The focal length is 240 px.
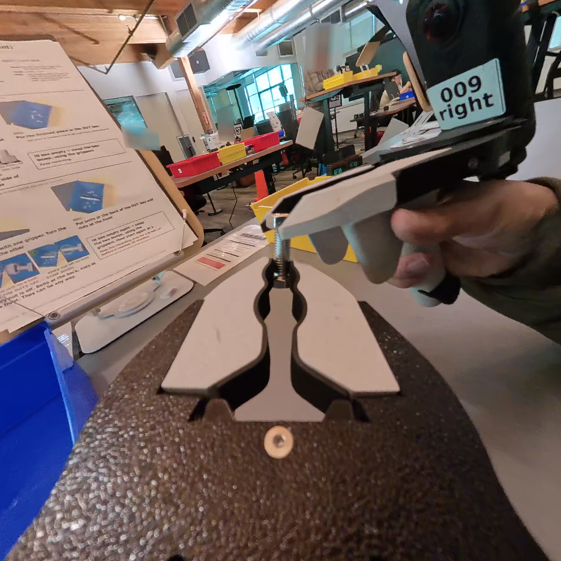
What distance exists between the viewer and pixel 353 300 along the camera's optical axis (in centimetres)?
9.4

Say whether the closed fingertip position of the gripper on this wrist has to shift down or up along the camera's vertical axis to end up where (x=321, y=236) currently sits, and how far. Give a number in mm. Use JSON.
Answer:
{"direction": "up", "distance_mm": 22}

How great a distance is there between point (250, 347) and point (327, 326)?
0.03 m

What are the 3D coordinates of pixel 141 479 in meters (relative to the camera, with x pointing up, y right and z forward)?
(-0.037, -0.026, 0.044)

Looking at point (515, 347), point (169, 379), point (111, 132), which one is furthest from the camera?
point (111, 132)

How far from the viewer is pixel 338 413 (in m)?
0.06

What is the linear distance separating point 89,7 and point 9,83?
5808 mm

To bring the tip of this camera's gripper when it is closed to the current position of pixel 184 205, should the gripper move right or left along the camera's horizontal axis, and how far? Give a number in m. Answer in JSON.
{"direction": "left", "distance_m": 0.187}

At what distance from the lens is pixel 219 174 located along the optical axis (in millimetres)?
1878

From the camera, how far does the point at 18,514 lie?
229 millimetres

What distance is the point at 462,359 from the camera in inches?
9.74

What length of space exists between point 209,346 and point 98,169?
1.556ft

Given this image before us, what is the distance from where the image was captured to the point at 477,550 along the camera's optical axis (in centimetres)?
3.7

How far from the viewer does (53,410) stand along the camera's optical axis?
0.33 metres

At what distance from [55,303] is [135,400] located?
0.39 meters

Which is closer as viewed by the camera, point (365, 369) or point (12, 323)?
point (365, 369)

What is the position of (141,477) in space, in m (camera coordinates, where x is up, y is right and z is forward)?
(-0.037, -0.026, 0.044)

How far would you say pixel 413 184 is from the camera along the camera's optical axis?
0.11 m

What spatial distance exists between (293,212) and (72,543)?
11.4 cm

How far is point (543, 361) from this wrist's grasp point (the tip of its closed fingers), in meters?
0.28

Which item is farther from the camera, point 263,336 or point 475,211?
point 475,211

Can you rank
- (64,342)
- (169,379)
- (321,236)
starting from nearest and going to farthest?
(169,379)
(321,236)
(64,342)

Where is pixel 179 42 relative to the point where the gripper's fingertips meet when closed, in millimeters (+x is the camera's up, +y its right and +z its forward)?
(4602, -1958, 4424)

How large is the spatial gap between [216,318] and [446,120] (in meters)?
0.20

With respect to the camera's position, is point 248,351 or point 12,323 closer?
point 248,351

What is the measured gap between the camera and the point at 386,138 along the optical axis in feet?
12.24

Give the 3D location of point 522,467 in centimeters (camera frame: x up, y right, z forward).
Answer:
(-13.7, 17.7, 17.3)
